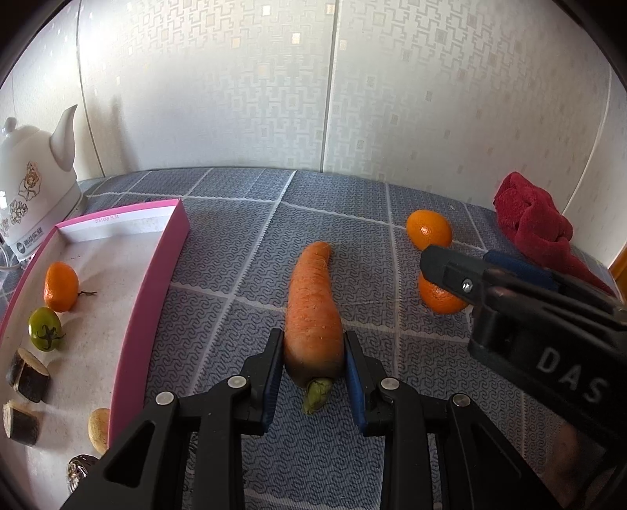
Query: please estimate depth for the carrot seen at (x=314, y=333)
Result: Estimated at 4.1 inches.
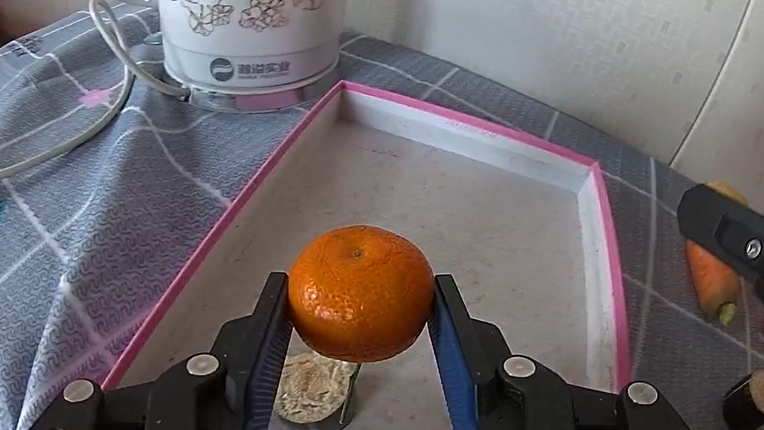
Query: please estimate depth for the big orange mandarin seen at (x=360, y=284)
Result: Estimated at 3.9 inches.
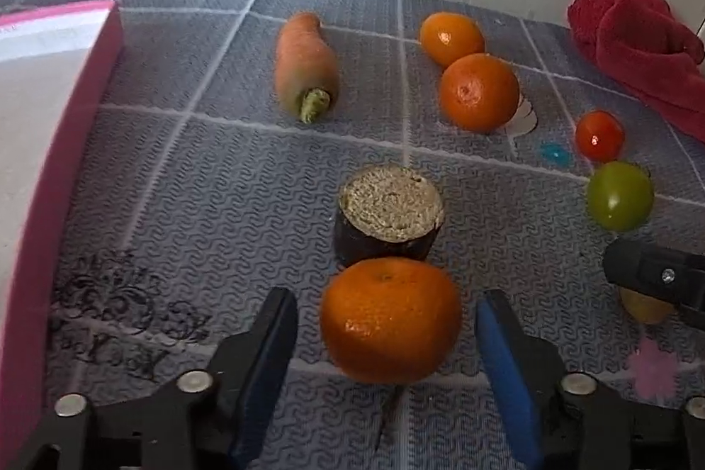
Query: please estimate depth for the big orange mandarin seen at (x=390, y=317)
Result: Estimated at 4.1 inches.
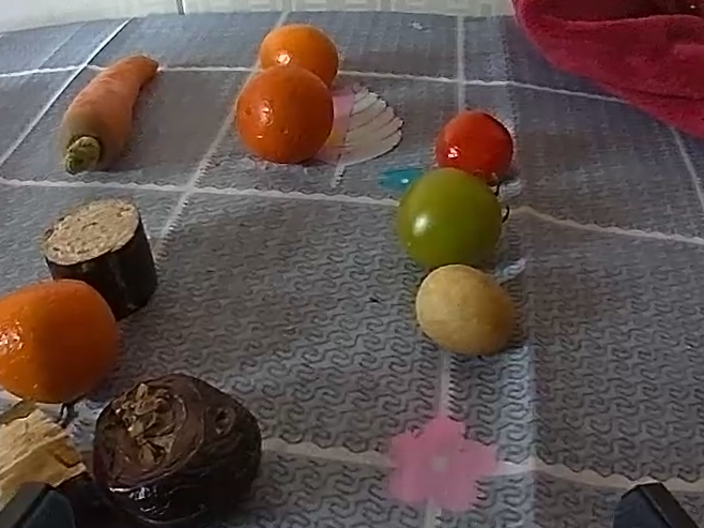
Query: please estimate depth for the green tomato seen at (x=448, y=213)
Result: Estimated at 7.9 inches.
